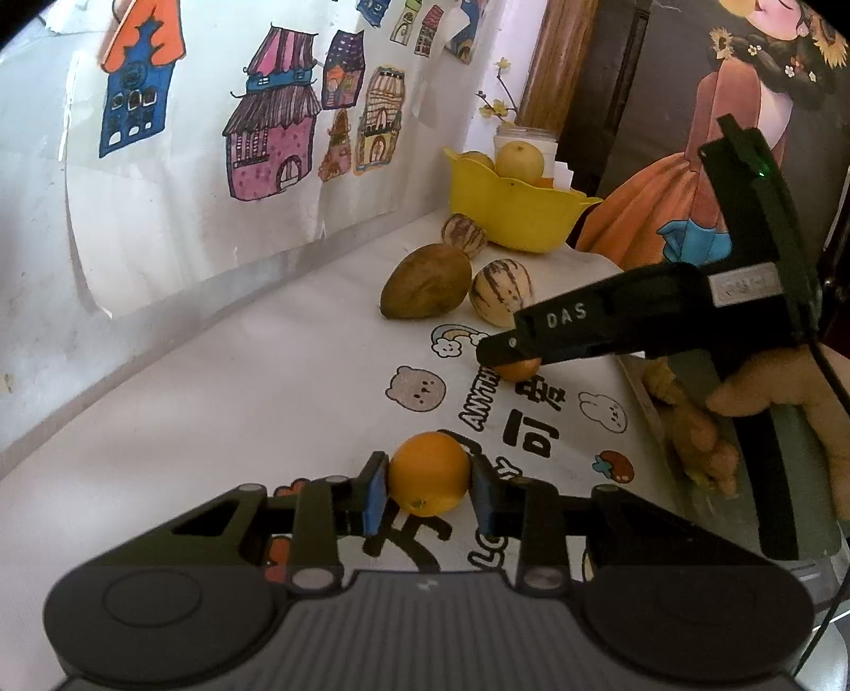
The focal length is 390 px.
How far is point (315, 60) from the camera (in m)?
0.187
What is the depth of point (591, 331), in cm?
14.2
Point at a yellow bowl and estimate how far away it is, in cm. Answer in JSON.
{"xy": [524, 217], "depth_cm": 42.9}
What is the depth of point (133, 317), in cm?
16.3
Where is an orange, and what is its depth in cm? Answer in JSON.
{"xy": [429, 469], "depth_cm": 13.7}
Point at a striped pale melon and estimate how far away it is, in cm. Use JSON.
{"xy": [500, 291], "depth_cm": 28.2}
